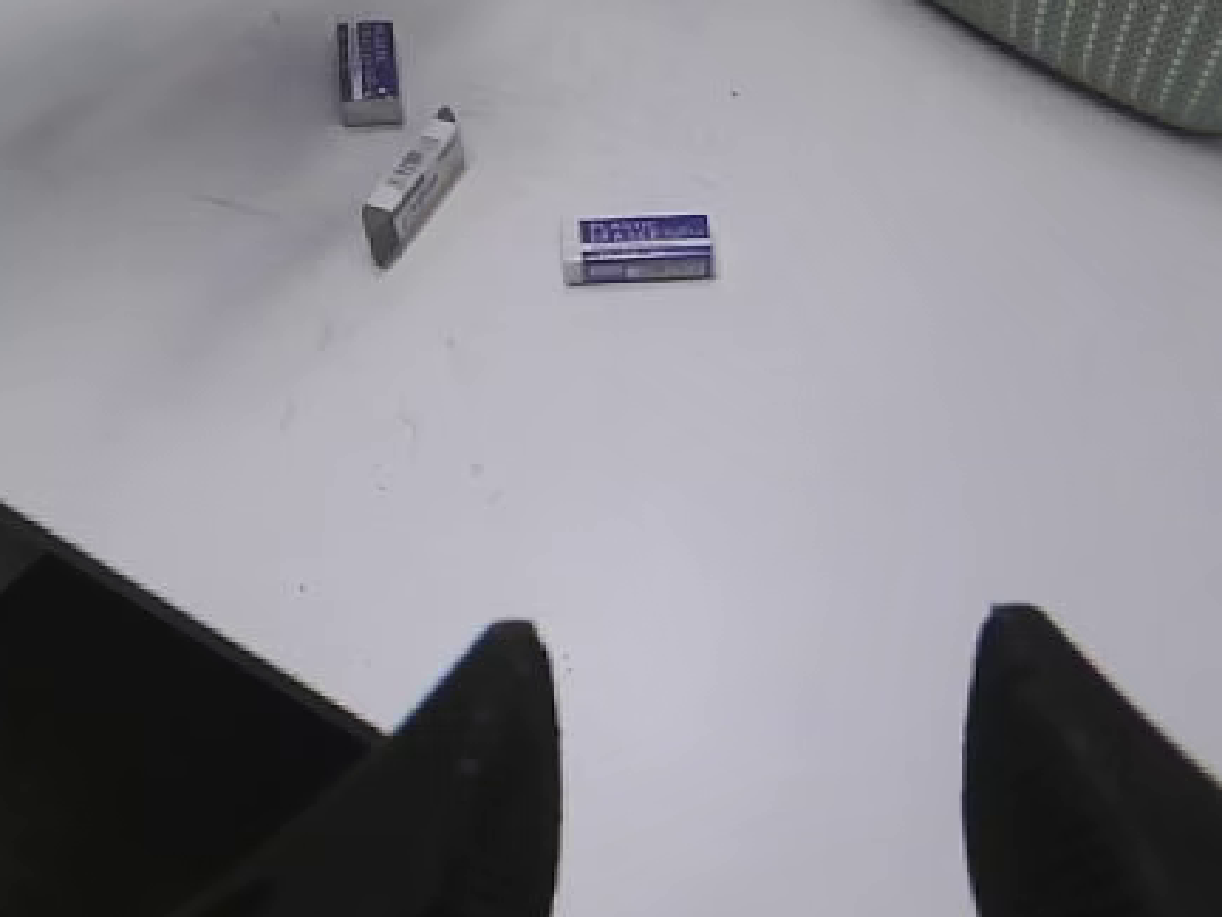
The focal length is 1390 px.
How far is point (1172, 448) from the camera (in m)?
0.42
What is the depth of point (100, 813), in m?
1.06
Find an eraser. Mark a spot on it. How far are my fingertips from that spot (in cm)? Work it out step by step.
Where the fingertips would meet: at (771, 727), depth ≈ 12.1 cm
Eraser: at (660, 247), depth ≈ 43.9 cm
Forward = object depth − fingertip depth = 43.9 − 12.1 = 31.8 cm
Right of the fingertips ≈ -3.8 cm
Down from the fingertips ≈ -8.5 cm
Distance = √(forward² + right² + down²) = √(31.8² + (-3.8)² + (-8.5)²) = 33.1 cm
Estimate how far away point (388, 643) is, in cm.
36.2
